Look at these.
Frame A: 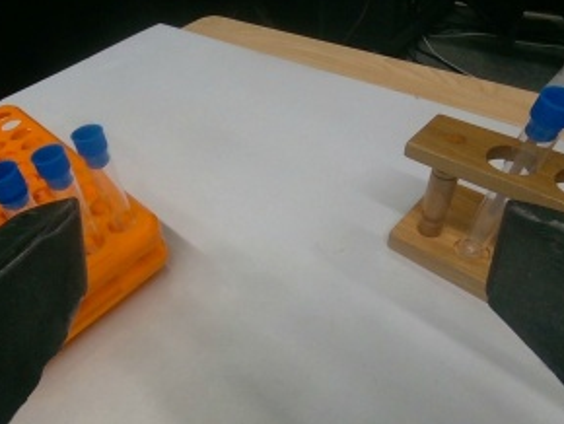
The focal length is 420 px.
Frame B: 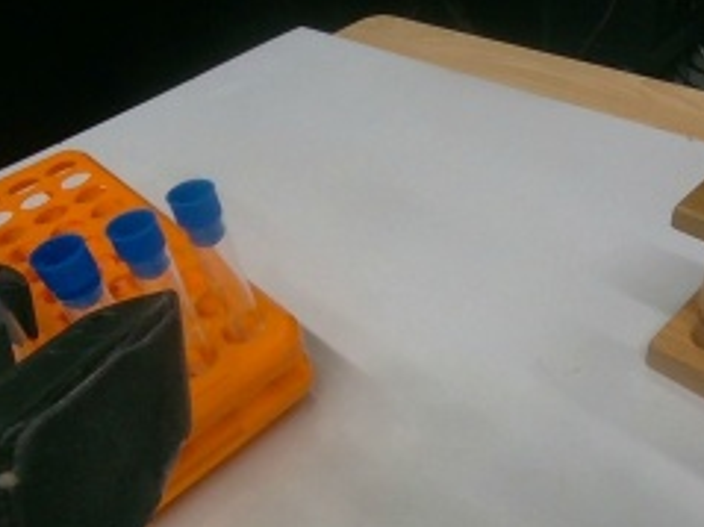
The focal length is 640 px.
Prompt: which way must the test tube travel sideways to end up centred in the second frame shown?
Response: Right

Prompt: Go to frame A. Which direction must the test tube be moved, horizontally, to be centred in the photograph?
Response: Right

